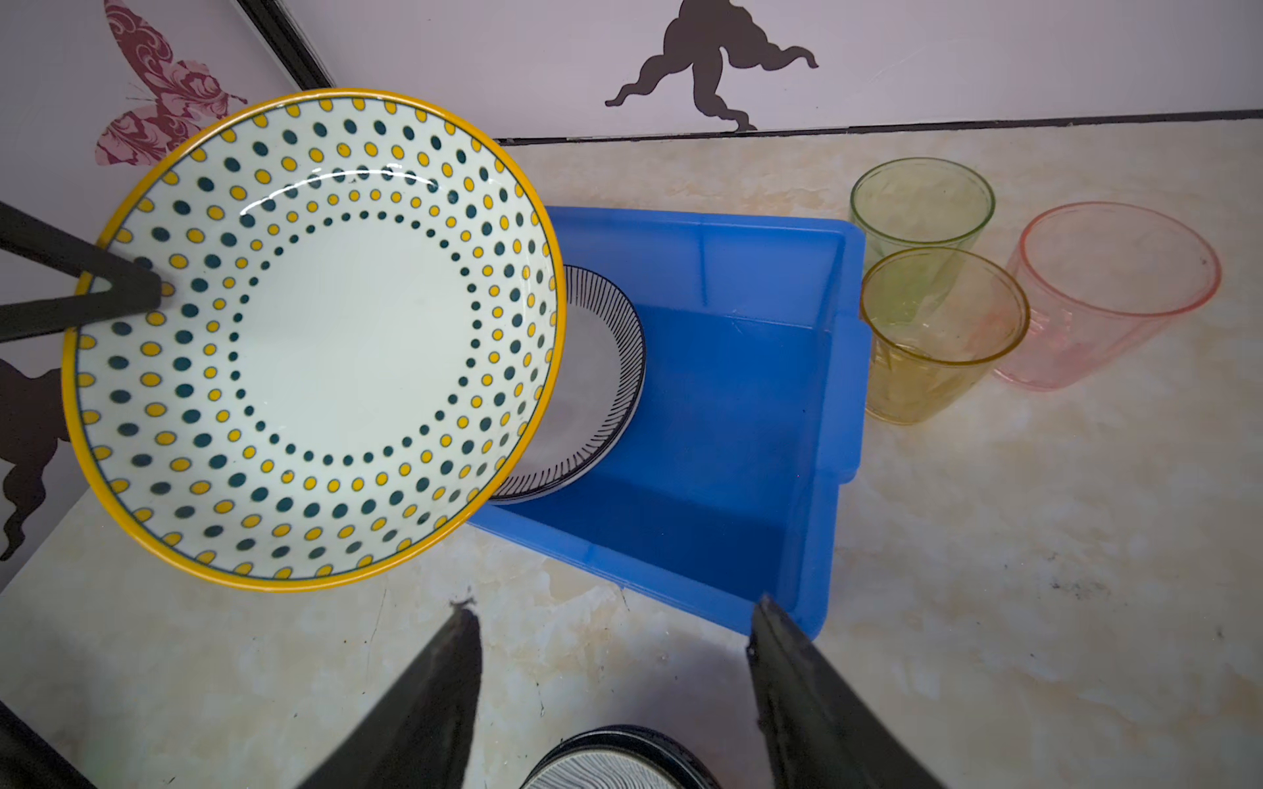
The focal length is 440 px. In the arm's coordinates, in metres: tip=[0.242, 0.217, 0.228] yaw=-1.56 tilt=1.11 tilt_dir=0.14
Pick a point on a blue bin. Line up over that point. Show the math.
Blue bin: at (699, 516)
Spot straight below the gripper: (699, 682)
Error right in the picture ~ 0.012 m
Error up in the picture ~ 0.091 m
Picture right, in the arm's axes = (cos(yaw), sin(yaw)) = (cos(-1.56), sin(-1.56)) = (0.011, -1.000)
Picture up, in the arm's axes = (-sin(yaw), cos(yaw)) = (1.000, 0.011)
Move = error right * picture right + error up * picture up = 0.012 * (0.011, -1.000) + 0.091 * (1.000, 0.011) = (0.091, -0.011) m
Goal = tip + move = (0.242, 0.217) + (0.091, -0.011) = (0.333, 0.206) m
Length of the move = sqrt(0.091**2 + (-0.011)**2) = 0.092 m
Lined up before the move (within 0.02 m)? 0.092 >= 0.02, so no
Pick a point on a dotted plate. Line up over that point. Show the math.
Dotted plate: at (300, 420)
Spot straight below the gripper: (699, 682)
Error right in the picture ~ -0.154 m
Error up in the picture ~ 0.091 m
Picture right, in the arm's axes = (cos(yaw), sin(yaw)) = (cos(-1.56), sin(-1.56)) = (0.011, -1.000)
Picture up, in the arm's axes = (-sin(yaw), cos(yaw)) = (1.000, 0.011)
Move = error right * picture right + error up * picture up = -0.154 * (0.011, -1.000) + 0.091 * (1.000, 0.011) = (0.089, 0.155) m
Goal = tip + move = (0.242, 0.217) + (0.089, 0.155) = (0.331, 0.372) m
Length of the move = sqrt(0.089**2 + 0.155**2) = 0.179 m
Lined up before the move (within 0.02 m)? 0.179 >= 0.02, so no
